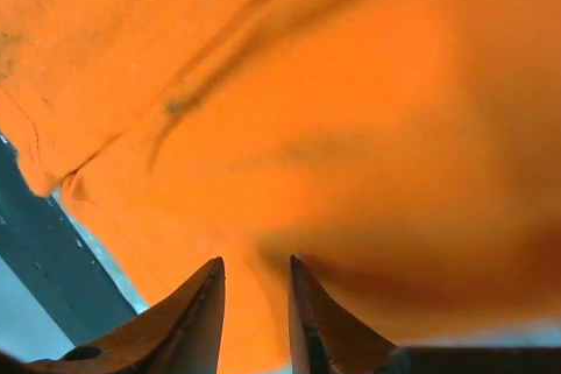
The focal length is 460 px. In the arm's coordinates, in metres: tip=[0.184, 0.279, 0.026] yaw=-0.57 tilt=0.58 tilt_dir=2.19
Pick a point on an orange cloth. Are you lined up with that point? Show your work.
Orange cloth: at (397, 110)
Where the gripper would land: (275, 247)
Offset right in the picture ≈ 0.033 m
Offset up in the picture ≈ 0.059 m
Picture right, in the arm's axes = (cos(yaw), sin(yaw)) = (cos(-0.57), sin(-0.57)) = (0.842, -0.540)
Picture up, in the arm's axes = (-sin(yaw), cos(yaw)) = (0.540, 0.842)
Move = offset right × picture right + offset up × picture up = 0.033 × (0.842, -0.540) + 0.059 × (0.540, 0.842) = (0.060, 0.032) m
Goal = tip + move = (0.184, 0.279) + (0.060, 0.032) = (0.244, 0.311) m
Length of the move = √(0.060² + 0.032²) = 0.068 m
Lined up (within 0.02 m)? 0.068 ≥ 0.02, so no
